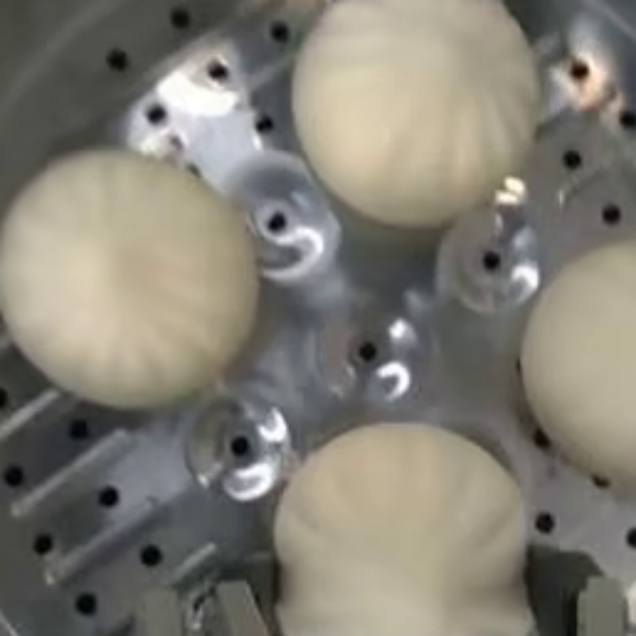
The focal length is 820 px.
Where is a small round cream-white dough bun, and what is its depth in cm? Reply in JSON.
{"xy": [124, 267], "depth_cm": 21.8}
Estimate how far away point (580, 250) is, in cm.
26.5
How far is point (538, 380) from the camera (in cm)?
24.3
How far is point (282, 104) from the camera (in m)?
0.268
